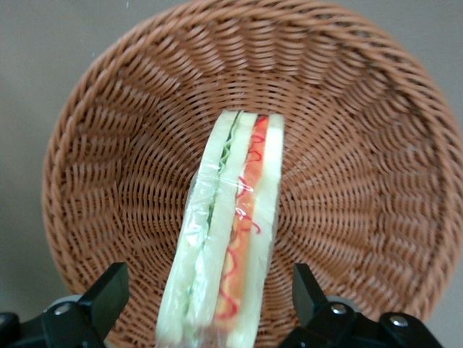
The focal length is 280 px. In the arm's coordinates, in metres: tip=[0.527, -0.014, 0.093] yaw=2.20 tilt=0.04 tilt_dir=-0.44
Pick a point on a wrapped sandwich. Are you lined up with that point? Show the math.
Wrapped sandwich: at (228, 239)
Where the gripper would land: (212, 267)
Gap right in the picture ≈ 0.009 m
Gap up in the picture ≈ 0.022 m
Picture right, in the arm's axes = (cos(yaw), sin(yaw)) = (cos(2.20), sin(2.20)) = (-0.589, 0.808)
Picture up, in the arm's axes = (-sin(yaw), cos(yaw)) = (-0.808, -0.589)
Move = gap right * picture right + gap up * picture up = 0.009 * (-0.589, 0.808) + 0.022 * (-0.808, -0.589) = (-0.023, -0.006) m
Target = tip + move = (0.527, -0.014) + (-0.023, -0.006) = (0.504, -0.020) m
Length of the move = sqrt((-0.023)^2 + (-0.006)^2) = 0.024 m
Lined up (within 0.02 m)? 0.024 >= 0.02, so no
